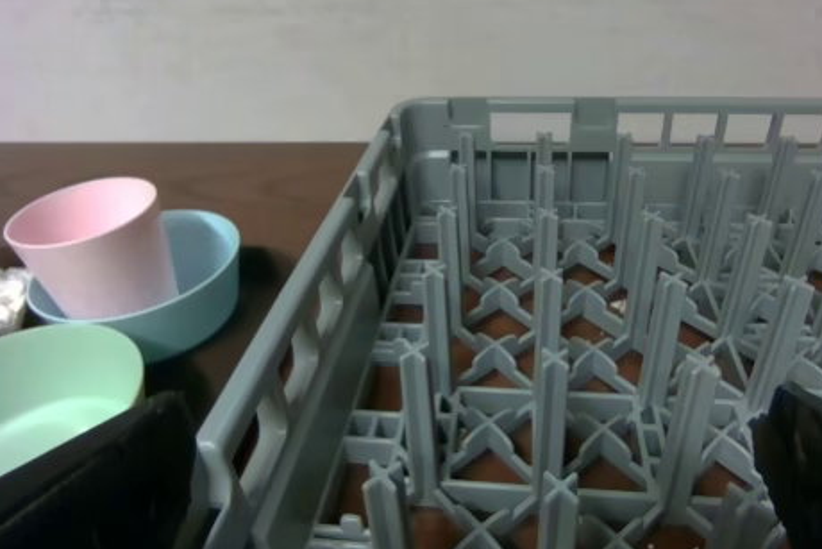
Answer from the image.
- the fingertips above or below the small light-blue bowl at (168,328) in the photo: below
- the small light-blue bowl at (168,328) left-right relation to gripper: left
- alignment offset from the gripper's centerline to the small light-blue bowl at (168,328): left 17 centimeters, down 12 centimeters
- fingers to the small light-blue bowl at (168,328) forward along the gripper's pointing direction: 21 centimeters
